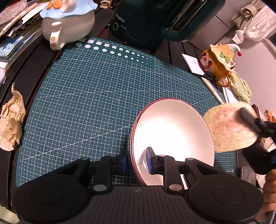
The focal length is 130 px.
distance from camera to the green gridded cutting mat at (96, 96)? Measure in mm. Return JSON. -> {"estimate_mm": 182}
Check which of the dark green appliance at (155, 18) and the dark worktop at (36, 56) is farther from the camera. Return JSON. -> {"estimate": "dark green appliance"}
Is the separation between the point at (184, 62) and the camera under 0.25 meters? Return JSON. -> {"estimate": false}
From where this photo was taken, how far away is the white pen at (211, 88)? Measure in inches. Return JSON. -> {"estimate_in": 12.0}
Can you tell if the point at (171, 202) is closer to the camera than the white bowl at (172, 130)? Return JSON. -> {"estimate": true}
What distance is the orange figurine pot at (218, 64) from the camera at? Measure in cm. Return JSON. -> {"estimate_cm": 28.9}
